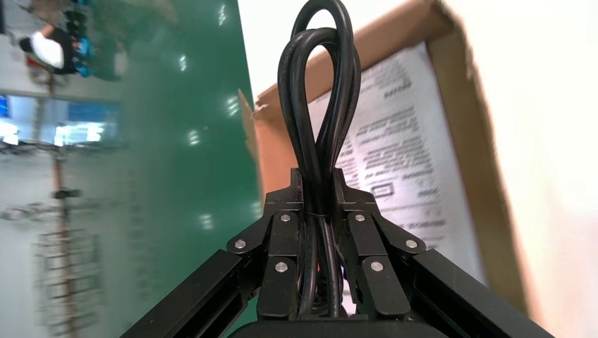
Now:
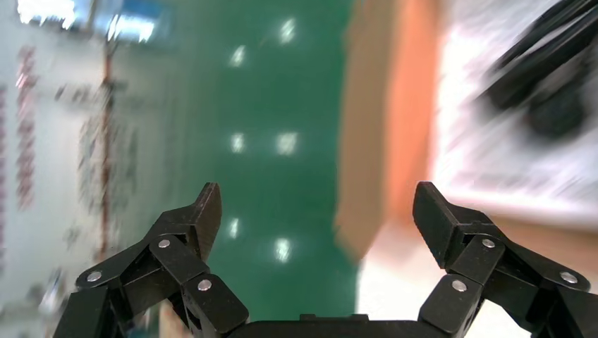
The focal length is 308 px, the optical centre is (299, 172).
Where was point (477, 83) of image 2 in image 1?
hidden
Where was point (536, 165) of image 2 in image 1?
hidden
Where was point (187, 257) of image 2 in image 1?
on the gripper
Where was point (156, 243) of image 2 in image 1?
on the gripper
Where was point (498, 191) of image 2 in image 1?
hidden
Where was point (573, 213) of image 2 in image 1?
hidden
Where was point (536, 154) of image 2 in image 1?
hidden
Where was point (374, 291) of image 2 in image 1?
out of view
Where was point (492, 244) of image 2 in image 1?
on the gripper
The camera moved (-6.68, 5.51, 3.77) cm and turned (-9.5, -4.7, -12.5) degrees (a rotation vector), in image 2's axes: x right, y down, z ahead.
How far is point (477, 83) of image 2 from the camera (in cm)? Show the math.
Match in image 1: hidden, so can't triangulate
Depth by eye ≈ 23.9 cm
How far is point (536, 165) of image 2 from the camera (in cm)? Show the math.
Match in image 1: hidden, so can't triangulate
Depth by eye ≈ 21.2 cm
